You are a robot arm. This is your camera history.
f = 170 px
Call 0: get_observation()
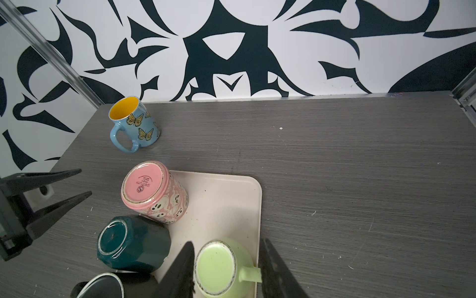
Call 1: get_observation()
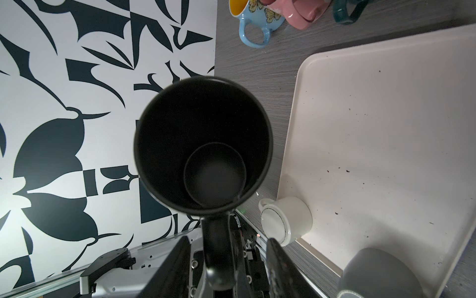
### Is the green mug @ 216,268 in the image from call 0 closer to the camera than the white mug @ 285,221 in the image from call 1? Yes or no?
Yes.

